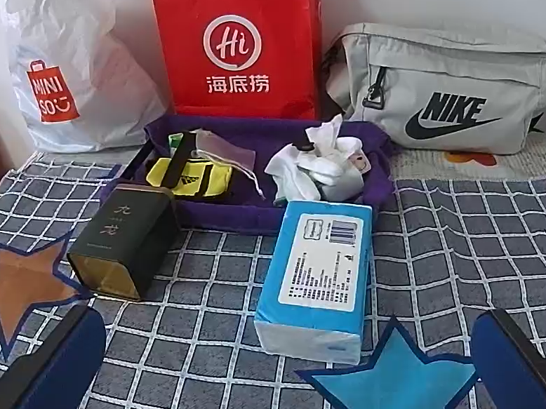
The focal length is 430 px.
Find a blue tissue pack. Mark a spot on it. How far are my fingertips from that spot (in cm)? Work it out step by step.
Where the fingertips would meet: pixel (292, 305), depth: about 12.9 cm
Blue tissue pack: pixel (313, 299), depth: about 35.5 cm
Ahead = object depth - fingertip depth = 35.5 - 12.9 = 22.6 cm
Right of the fingertips: about 1.9 cm
Down from the fingertips: about 5.8 cm
Straight-line distance = sqrt(ahead^2 + right^2 + down^2) = sqrt(22.6^2 + 1.9^2 + 5.8^2) = 23.4 cm
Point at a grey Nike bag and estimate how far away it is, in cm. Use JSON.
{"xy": [469, 90], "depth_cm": 56.9}
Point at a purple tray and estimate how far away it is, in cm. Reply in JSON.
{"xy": [243, 213], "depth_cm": 48.5}
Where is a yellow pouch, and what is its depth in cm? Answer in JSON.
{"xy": [203, 179], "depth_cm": 53.7}
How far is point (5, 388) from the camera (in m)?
0.067
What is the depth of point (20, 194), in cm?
57.5
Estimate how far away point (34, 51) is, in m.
0.531
